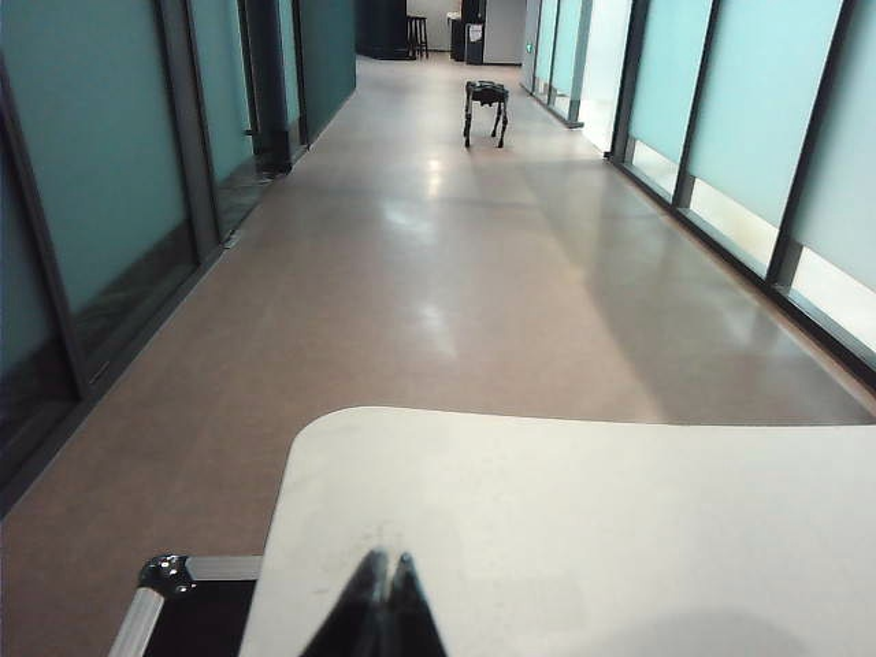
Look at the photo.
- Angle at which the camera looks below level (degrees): 25°
